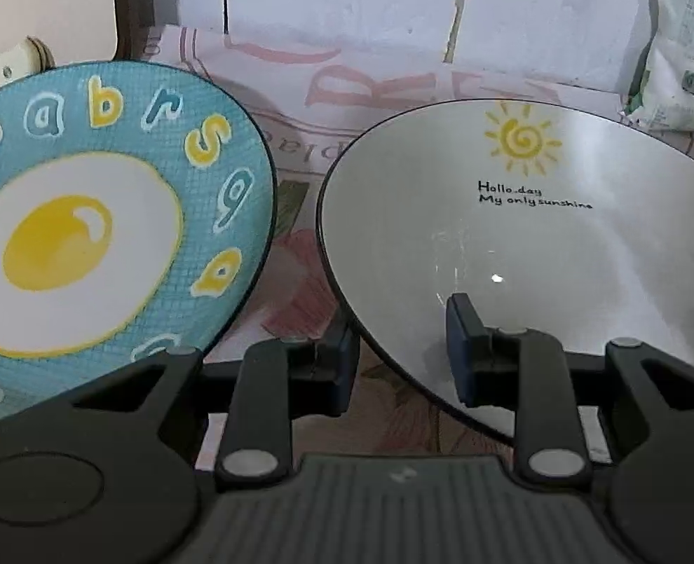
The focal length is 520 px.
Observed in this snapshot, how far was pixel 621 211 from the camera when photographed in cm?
22.6

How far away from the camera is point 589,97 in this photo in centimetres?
30.8

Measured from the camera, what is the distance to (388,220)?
19.6 cm

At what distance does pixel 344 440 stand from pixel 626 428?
0.110 meters

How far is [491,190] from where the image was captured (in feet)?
0.752

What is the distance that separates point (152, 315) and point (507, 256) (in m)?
0.144

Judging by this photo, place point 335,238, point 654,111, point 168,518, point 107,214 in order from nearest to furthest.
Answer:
point 168,518 < point 335,238 < point 107,214 < point 654,111

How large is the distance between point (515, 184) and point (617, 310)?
7.7cm

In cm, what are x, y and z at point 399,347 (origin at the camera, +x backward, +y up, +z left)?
(-14.7, -1.9, -1.5)

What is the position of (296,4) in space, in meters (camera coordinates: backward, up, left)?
(-0.299, 0.174, 0.036)

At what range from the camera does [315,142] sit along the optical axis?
25.9cm

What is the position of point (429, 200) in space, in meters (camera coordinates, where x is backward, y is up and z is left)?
(-0.213, 0.034, -0.034)

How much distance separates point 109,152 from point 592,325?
23.4 centimetres

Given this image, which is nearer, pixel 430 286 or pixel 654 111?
pixel 430 286

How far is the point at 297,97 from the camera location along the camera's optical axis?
0.913 feet

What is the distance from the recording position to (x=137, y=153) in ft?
0.773

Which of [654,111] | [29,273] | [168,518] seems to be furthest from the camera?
[654,111]

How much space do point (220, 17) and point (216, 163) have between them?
0.501 feet

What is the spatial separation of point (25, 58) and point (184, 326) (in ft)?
0.690

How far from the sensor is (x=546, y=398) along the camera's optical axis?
0.079 meters

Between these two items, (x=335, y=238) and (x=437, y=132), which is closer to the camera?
(x=335, y=238)

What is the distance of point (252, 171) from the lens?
0.204m

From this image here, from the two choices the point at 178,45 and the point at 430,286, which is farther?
the point at 178,45
